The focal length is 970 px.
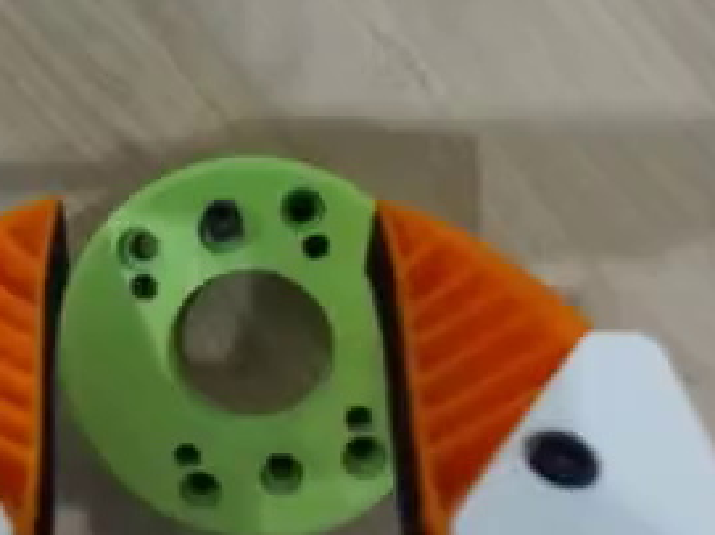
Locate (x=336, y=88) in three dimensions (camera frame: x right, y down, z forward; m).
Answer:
(-0.005, -0.044, 0.235)

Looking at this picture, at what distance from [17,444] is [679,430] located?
0.098 metres

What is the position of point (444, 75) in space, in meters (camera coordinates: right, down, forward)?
(0.020, -0.047, 0.237)

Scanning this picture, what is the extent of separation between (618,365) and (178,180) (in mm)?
103

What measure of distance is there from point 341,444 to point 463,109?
85 mm

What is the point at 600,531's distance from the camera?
13.4 centimetres

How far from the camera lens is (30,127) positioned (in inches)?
9.04

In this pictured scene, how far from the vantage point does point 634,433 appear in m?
0.150

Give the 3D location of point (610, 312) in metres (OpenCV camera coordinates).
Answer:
(0.059, 0.010, 0.245)

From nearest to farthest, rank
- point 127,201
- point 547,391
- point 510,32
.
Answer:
1. point 547,391
2. point 127,201
3. point 510,32

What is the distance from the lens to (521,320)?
0.169 metres

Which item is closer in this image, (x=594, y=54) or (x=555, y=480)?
(x=555, y=480)

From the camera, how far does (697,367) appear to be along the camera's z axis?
0.248 m

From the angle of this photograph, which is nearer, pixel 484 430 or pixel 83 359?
pixel 484 430

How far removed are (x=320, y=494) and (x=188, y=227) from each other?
2.67 inches

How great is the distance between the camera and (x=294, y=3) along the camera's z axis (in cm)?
23.2

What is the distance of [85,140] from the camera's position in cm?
23.1

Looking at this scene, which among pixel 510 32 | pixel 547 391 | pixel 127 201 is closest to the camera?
pixel 547 391

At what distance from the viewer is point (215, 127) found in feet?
0.766

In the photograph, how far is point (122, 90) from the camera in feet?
0.757

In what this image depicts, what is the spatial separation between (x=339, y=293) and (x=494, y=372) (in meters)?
0.065

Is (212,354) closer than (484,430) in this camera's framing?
No
